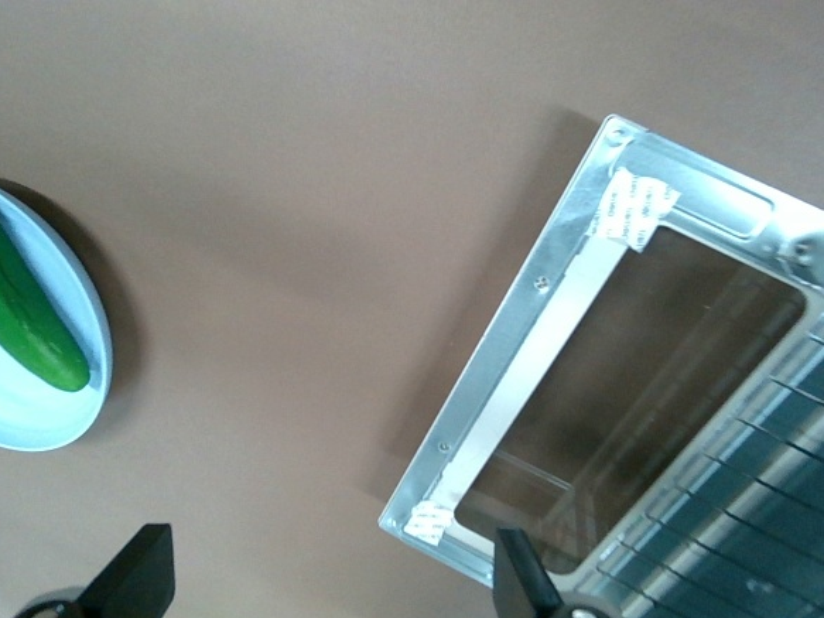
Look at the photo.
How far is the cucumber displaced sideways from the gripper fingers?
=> 24.9 cm left
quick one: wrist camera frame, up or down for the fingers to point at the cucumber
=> up
